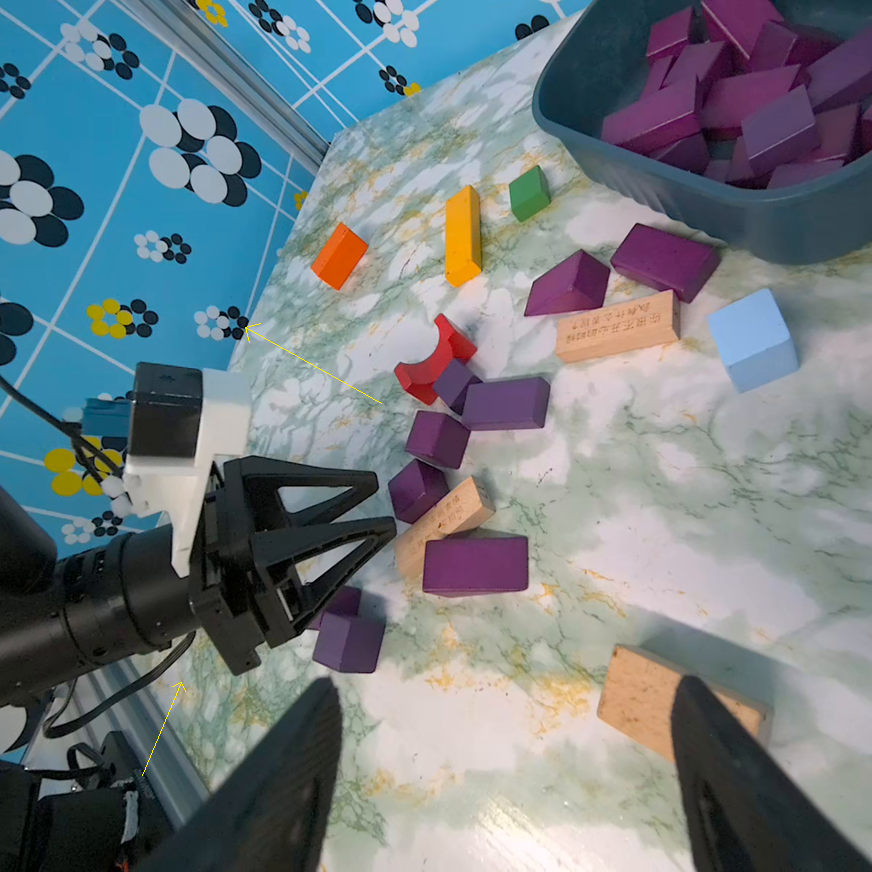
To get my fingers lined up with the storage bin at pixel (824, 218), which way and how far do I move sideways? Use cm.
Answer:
14.0 centimetres right
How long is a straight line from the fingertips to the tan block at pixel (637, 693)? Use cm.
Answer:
12.8 centimetres
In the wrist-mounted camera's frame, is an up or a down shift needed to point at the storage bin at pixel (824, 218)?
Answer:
Up
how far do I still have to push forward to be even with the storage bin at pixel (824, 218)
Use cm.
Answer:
16.3 centimetres
